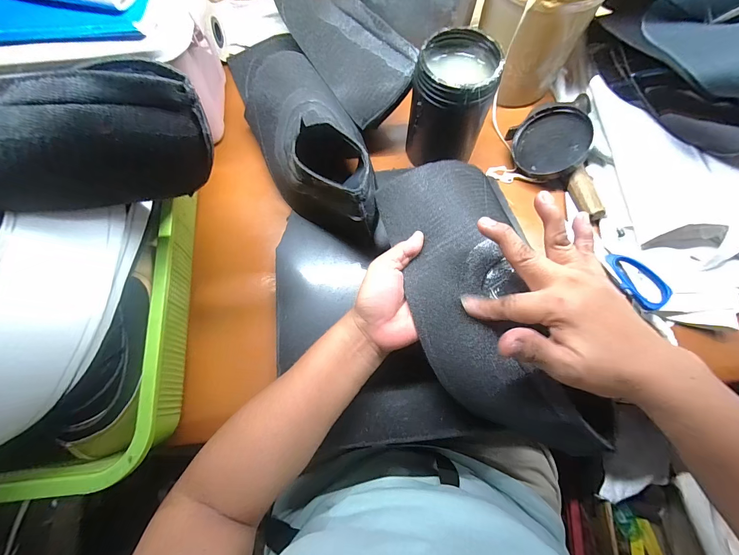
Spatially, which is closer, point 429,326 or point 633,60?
point 429,326

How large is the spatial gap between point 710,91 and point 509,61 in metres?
0.213

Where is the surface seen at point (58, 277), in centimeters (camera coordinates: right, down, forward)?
(-22.8, 0.0, 24.0)

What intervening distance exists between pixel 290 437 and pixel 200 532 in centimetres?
9.1

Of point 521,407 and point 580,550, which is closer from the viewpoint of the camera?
point 521,407

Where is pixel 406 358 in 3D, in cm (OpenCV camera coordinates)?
(4.1, 9.0, 36.5)

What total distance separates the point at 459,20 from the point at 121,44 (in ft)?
1.250

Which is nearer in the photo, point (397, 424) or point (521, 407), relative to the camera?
point (521, 407)

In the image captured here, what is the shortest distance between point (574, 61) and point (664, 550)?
34.69 inches

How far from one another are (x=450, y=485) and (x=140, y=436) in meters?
0.309

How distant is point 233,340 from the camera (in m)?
0.484

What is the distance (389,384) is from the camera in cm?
36.0

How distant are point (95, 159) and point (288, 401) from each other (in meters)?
0.233

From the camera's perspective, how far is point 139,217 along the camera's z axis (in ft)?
0.961

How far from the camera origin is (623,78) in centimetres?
40.3

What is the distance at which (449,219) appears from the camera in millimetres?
323

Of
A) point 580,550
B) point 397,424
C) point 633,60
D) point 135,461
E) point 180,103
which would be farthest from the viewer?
point 580,550

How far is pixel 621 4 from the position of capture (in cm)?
44.6

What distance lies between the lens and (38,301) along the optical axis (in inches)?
9.00

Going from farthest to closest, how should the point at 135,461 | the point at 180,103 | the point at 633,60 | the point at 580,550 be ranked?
the point at 580,550, the point at 633,60, the point at 135,461, the point at 180,103

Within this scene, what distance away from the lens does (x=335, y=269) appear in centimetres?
40.0

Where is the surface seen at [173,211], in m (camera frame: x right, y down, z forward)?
(-0.199, -0.067, 0.334)

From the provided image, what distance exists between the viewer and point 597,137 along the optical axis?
17.51 inches
